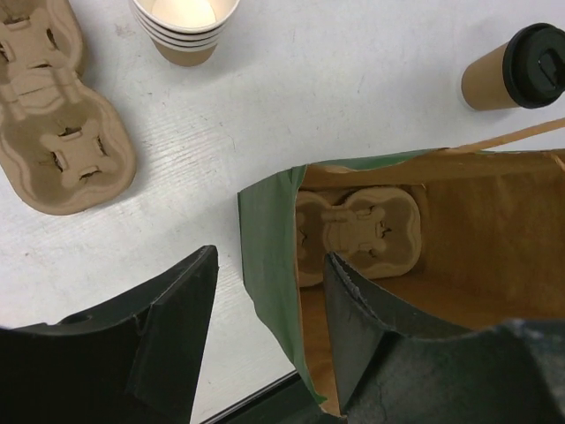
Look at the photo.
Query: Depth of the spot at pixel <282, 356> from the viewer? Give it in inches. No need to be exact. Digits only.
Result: 17
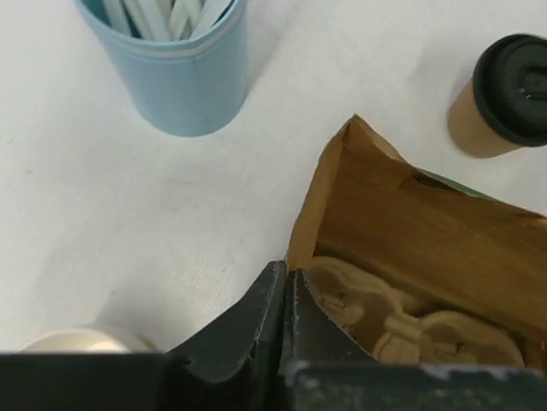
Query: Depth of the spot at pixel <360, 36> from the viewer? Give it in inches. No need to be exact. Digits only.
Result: 17
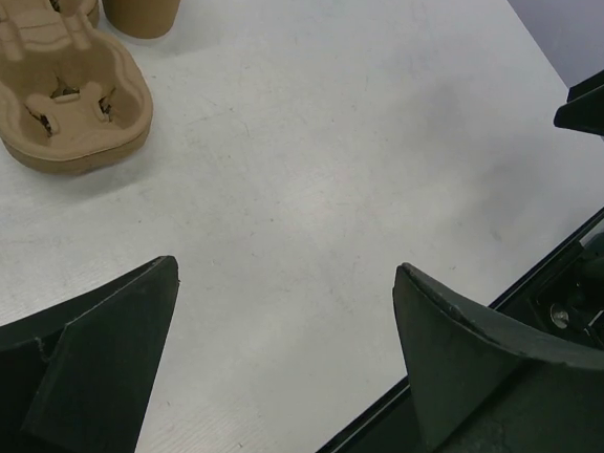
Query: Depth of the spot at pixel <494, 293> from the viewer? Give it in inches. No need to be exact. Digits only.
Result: 19
